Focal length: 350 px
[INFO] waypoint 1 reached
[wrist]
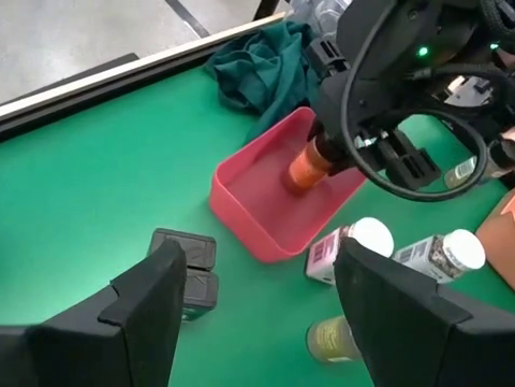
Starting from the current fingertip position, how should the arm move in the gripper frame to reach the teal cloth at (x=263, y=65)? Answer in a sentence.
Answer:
Your fingertips get to the teal cloth at (x=263, y=65) if you move the hand 37 mm to the right, 63 mm up and 412 mm forward.
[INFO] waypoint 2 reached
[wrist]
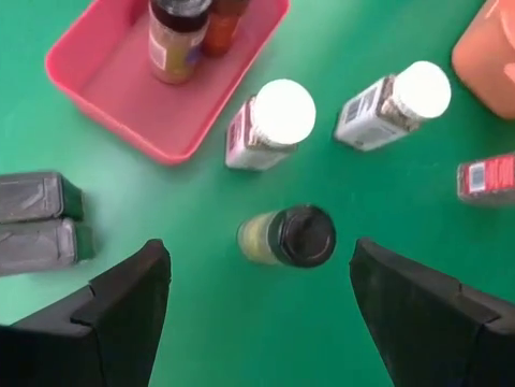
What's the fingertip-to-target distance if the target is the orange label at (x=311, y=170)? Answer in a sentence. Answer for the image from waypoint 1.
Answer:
The gap between the jaw tips and the orange label at (x=311, y=170) is about 330 mm.
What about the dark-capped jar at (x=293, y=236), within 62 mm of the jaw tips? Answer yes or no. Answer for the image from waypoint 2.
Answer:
No
